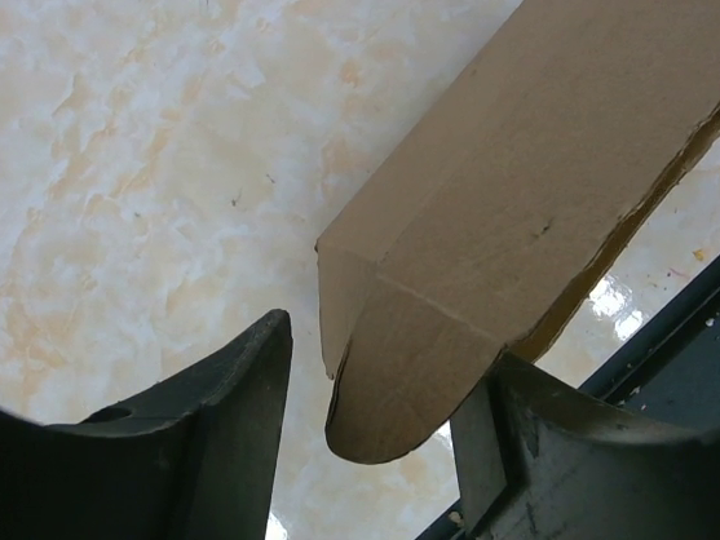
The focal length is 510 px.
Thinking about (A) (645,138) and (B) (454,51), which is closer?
(A) (645,138)

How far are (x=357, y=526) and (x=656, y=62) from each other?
0.820ft

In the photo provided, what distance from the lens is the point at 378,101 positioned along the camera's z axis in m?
0.28

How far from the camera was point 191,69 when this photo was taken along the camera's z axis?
28.0cm

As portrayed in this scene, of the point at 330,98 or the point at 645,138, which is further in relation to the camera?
the point at 330,98

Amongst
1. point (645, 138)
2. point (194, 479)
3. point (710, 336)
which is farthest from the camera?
point (710, 336)

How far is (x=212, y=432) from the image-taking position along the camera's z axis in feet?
0.24

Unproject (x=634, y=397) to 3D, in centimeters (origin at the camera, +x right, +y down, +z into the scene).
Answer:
(14.3, 6.7, 26.4)

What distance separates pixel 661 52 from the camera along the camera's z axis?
95 mm

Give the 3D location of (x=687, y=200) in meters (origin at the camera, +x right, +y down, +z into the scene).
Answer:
(0.177, -0.037, 0.270)

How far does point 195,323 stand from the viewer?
0.894 ft

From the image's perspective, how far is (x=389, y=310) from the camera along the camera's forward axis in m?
0.10

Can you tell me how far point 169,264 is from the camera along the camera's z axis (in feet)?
0.90

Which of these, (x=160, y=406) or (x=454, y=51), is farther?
(x=454, y=51)

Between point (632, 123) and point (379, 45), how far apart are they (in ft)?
0.70

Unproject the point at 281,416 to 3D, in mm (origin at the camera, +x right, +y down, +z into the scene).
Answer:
(-20, 38, 132)

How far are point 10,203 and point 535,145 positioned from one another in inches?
11.47

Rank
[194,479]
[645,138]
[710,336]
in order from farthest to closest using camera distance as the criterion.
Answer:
[710,336] > [645,138] > [194,479]

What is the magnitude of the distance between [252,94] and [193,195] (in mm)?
65

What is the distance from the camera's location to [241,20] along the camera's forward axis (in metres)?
0.28

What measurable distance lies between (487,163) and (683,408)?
0.23m

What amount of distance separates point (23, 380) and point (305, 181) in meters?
0.19

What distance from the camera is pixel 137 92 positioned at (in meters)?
0.28
